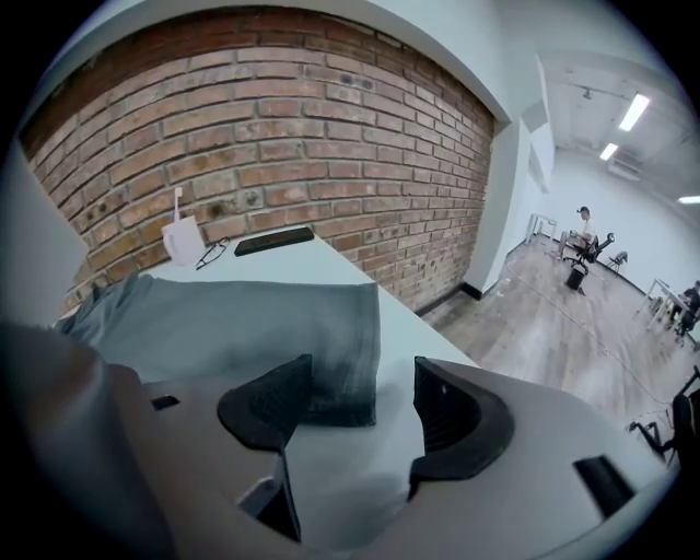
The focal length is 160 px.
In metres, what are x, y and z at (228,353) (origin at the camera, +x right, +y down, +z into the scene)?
(-0.114, 0.065, 0.113)

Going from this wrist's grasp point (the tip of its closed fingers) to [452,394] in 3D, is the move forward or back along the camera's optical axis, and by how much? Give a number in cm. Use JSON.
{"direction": "back", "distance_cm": 5.2}

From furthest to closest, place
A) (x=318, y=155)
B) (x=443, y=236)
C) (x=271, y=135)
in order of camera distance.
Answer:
(x=443, y=236) → (x=318, y=155) → (x=271, y=135)

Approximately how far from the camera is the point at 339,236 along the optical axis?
0.542m

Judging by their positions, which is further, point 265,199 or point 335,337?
point 265,199

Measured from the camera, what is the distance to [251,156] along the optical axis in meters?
0.305

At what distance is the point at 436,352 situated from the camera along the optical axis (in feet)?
0.391

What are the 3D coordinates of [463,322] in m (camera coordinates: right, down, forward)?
(0.765, 0.315, 1.081)

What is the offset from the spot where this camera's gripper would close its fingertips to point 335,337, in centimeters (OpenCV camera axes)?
(-1.3, -0.4, 2.6)

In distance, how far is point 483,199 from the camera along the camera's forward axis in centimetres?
97.4

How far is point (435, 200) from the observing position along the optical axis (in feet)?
2.321

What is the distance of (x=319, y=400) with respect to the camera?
8.7 cm

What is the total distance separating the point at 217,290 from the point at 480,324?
1436 mm

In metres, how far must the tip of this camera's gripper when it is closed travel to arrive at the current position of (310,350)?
0.041

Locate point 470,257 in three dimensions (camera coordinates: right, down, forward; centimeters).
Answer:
(93.9, -18.5, 123.2)

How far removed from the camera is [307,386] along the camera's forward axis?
8.6cm

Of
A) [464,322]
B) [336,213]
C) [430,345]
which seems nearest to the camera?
[430,345]

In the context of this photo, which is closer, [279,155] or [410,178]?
[279,155]

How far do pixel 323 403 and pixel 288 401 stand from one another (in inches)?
1.20

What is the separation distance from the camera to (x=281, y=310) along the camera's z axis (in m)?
0.158

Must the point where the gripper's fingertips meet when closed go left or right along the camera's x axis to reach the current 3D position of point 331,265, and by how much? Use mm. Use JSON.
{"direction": "left", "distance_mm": 34}

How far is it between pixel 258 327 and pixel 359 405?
0.117 meters

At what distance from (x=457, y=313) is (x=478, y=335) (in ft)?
0.770

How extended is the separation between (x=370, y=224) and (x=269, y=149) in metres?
0.396

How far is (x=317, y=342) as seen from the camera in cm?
13.3

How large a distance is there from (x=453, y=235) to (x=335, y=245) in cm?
78.1
